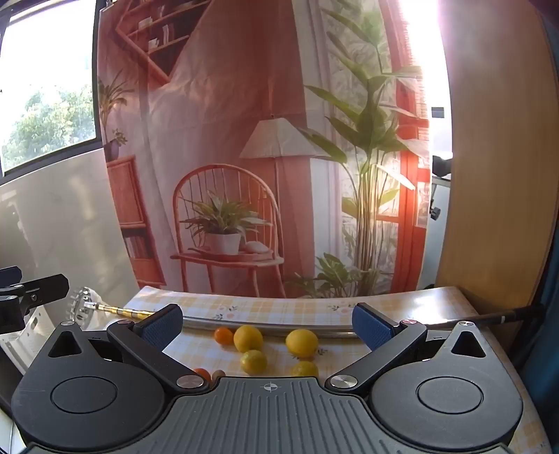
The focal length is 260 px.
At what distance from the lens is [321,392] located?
52mm

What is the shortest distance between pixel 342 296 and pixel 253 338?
0.538m

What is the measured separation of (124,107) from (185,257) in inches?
26.40

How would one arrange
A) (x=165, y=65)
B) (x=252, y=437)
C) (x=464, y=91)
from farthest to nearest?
(x=165, y=65), (x=464, y=91), (x=252, y=437)

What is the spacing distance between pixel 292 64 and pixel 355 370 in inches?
31.86

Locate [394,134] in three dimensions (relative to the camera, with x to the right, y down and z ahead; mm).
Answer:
(370, -323, 654)

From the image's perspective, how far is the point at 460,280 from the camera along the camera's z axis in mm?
572

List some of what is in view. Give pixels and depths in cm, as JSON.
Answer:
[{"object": "metal rod", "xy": [266, 328], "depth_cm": 51.0}]

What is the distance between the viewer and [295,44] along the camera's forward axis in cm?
60.9

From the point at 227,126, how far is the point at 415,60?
2.067 feet

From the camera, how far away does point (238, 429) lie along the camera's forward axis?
1.60 inches

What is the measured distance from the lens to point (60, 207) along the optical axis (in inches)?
40.68

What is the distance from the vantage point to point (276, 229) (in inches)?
34.75

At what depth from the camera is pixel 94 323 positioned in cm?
65.2

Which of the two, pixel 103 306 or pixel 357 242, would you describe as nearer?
pixel 103 306

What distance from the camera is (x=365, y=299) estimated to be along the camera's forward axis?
23.75 inches

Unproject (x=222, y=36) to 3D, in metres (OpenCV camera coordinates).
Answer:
(-0.147, -0.667, 0.635)

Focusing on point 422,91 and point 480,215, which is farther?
point 422,91
